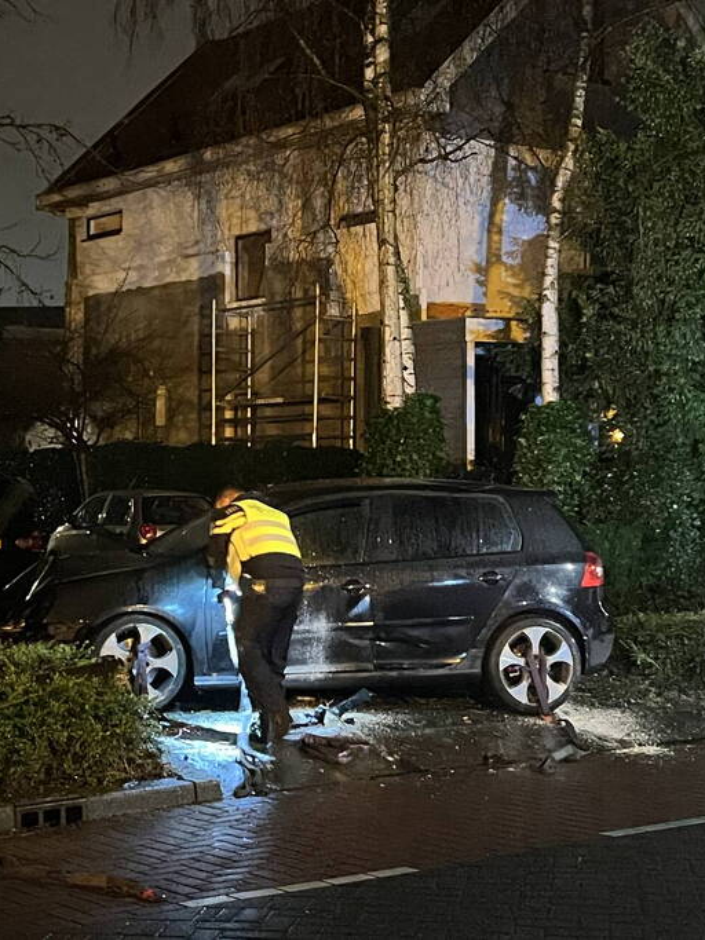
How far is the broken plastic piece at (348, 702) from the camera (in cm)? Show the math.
Opposite edges: (331, 713), (371, 691)
Real size ~ 32.3 cm
Size in the image = sqrt((371 - 331)**2 + (713 - 691)**2) = 46 px
Focal length ~ 1540 px
Depth = focal length * real size / size in the image = 1540 * 32.3 / 46 = 1081.3 cm
